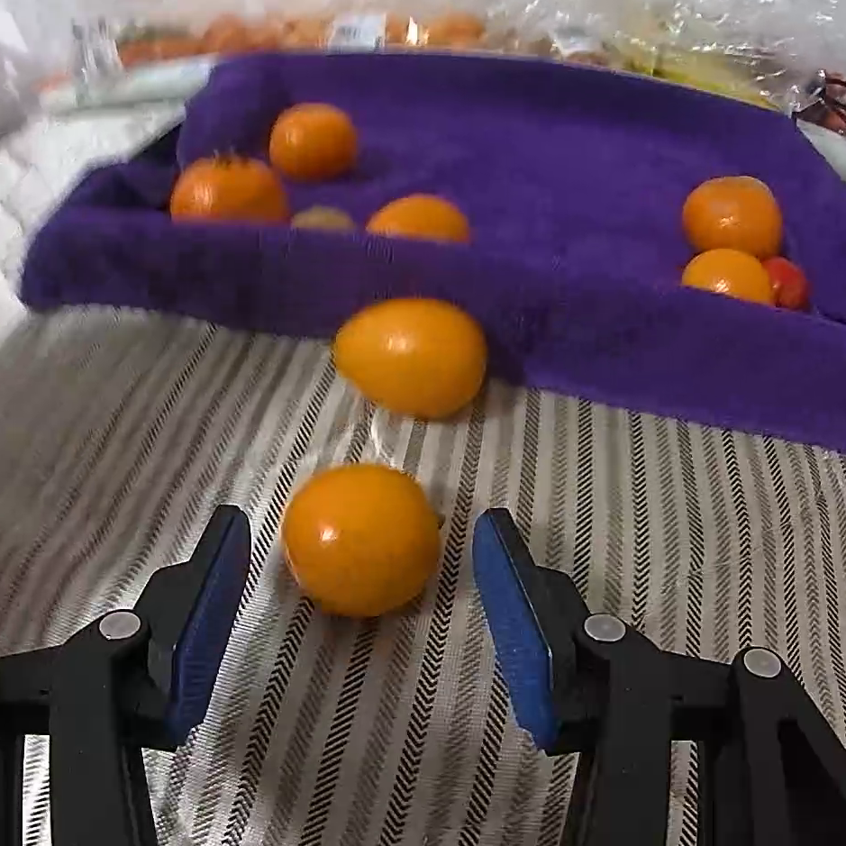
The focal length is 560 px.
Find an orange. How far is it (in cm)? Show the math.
Pixel: (358, 532)
Opposite edges: (286, 558), (437, 522)
Size in the image = sqrt((437 - 286)**2 + (558 - 522)**2) = 155 px
True size ~ 3.2 cm
Depth = focal length * true size / size in the image = 560 * 3.2 / 155 = 11.6 cm
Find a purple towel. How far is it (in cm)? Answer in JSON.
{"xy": [573, 170], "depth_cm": 23.9}
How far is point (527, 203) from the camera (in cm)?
22.2
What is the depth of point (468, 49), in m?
0.33
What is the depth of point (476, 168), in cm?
24.4
